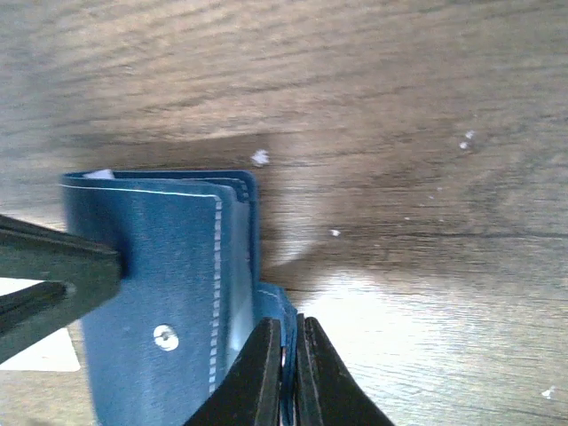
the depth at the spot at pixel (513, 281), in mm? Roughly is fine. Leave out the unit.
103
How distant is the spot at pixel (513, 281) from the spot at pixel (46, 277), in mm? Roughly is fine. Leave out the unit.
137
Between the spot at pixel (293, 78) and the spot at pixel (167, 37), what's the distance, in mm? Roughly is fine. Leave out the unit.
46
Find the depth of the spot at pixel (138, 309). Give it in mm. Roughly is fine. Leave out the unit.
116
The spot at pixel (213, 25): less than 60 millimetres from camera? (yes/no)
no
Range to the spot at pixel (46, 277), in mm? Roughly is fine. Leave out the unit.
97
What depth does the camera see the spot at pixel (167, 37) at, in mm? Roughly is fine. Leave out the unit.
115
